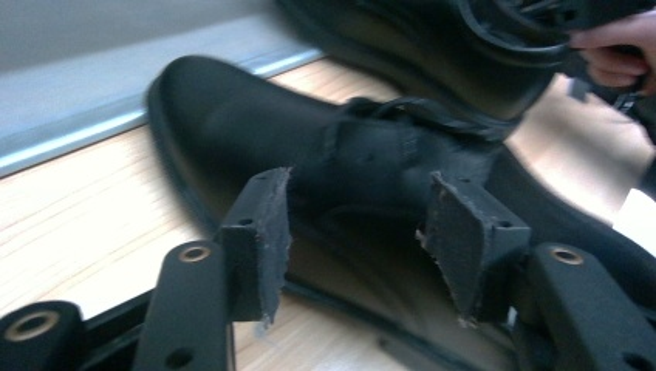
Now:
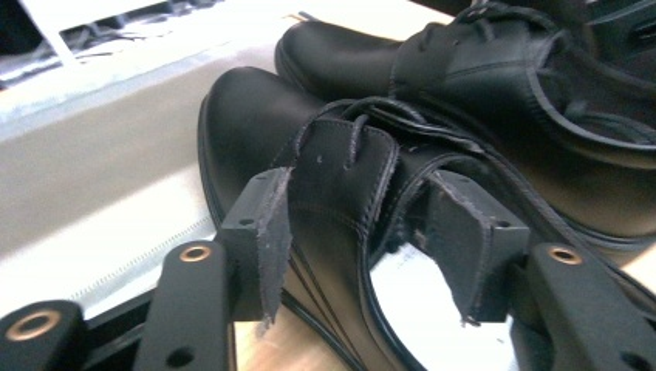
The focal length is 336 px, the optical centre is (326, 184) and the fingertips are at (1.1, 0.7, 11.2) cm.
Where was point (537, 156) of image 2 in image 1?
[451, 52]
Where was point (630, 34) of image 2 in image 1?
out of view
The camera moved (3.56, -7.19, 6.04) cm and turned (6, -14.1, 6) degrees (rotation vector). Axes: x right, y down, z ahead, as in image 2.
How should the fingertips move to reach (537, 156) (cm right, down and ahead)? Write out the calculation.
Same point in image 1: (451, 52)
Lens distortion: small
With the camera's turn undone = (451, 52) rotated by (-6, 14.1, -6) degrees = (534, 60)
Shift in y = 60 − 156 = -96 px
Pixels from centre = 60 − 184 = -124 px
Depth = (focal length × move down − pixels from centre × move ahead) ÷ shift = (336 × (-7.19) − (-124) × 6.04) ÷ (-96) = (-2415.84 − (-748.96)) ÷ (-96) = -1666.88 ÷ (-96) = 17.4 cm
Right of the camera = (x − centre x) × depth ÷ focal length = (537 − 326) × 17.4 ÷ 336 = 10.9 cm
Down from the camera = (y − centre y) × depth ÷ focal length = (156 − 184) × 17.4 ÷ 336 = -1.4 cm
From the fingertips = (right, down, depth) − fingertips = (10.9, -1.4, 17.4) − (1.1, 0.7, 11.2) = (9.8, -2.1, 6.2) cm
Between the fingers? no
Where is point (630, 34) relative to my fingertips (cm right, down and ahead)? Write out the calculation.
Same point in image 1: out of view, so can't triangulate
Depth by eye ≈ 16.7 cm
Right of the camera = (x − centre x) × depth ÷ focal length = (630 − 326) × 16.7 ÷ 336 = 15.1 cm
Down from the camera = (y − centre y) × depth ÷ focal length = (34 − 184) × 16.7 ÷ 336 = -7.5 cm
From the fingertips = (right, down, depth) − fingertips = (15.1, -7.5, 16.7) − (1.1, 0.7, 11.2) = (14.0, -8.2, 5.5) cm
Between the fingers? no
